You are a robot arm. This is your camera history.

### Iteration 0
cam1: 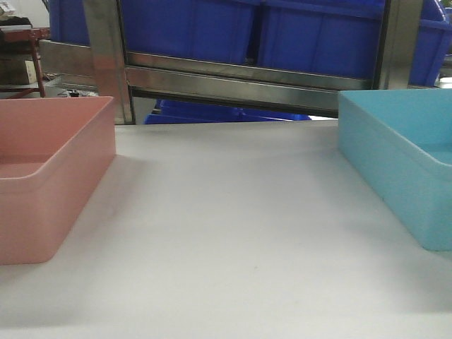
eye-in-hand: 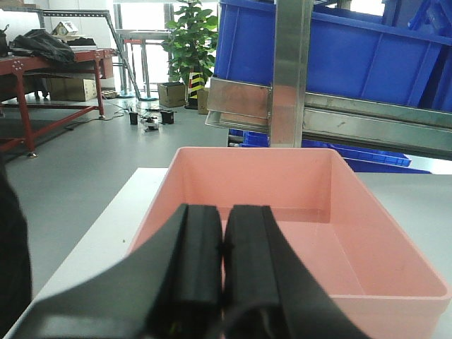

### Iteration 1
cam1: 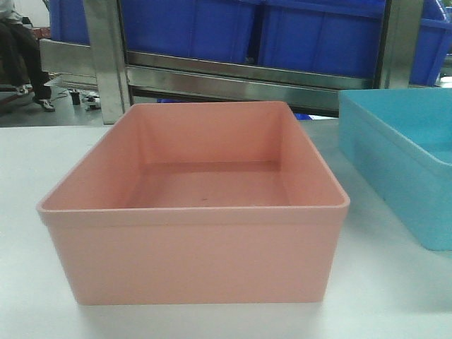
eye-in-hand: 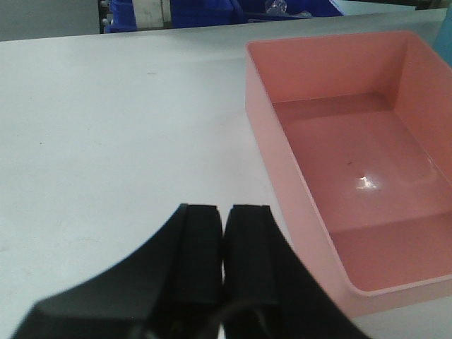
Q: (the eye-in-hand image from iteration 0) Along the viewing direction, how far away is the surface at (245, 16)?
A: It's 26.5 in away.
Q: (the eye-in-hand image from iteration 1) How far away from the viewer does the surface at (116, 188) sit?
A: 16.2 in, roughly.
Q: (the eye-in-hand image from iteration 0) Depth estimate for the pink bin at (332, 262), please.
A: I'd say 17.1 in.
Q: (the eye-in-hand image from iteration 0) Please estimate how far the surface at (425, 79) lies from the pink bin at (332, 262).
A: About 19.5 in apart.
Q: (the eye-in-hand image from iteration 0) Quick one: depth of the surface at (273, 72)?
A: 26.2 in from the camera.
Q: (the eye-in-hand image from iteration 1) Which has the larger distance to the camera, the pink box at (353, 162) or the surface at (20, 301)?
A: The pink box at (353, 162) lies farther out.
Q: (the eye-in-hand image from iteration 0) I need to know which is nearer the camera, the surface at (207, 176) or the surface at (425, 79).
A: The surface at (207, 176) is in front.
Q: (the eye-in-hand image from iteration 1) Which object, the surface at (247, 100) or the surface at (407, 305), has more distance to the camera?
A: the surface at (247, 100)
